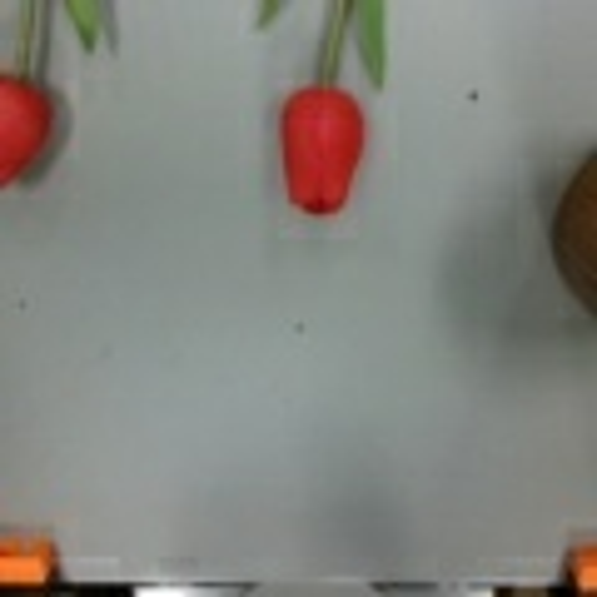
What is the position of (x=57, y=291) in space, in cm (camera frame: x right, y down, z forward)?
(-11.7, -1.4, 33.3)

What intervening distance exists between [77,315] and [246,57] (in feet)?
0.444

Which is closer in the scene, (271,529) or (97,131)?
(97,131)

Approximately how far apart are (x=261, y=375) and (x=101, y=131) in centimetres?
12.6

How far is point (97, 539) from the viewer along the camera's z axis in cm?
38.7

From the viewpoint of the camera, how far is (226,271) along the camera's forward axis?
0.329m

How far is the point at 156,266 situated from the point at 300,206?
0.257ft

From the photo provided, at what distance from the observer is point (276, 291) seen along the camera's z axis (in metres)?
0.333

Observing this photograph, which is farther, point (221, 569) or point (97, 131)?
point (221, 569)

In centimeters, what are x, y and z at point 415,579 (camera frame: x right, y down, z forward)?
(4.8, 13.4, 39.4)

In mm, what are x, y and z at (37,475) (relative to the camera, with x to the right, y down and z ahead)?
(-139, 75, 372)

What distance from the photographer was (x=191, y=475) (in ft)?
1.218

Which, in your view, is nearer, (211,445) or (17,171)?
(17,171)

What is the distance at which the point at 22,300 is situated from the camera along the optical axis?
1.101 ft

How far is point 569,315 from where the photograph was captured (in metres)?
0.337

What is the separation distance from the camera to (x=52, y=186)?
12.41 inches

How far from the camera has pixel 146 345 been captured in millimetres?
343

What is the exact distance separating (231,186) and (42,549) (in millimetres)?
211

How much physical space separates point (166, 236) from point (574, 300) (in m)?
0.180

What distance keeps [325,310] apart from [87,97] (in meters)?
0.131

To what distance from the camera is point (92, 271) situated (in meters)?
0.330
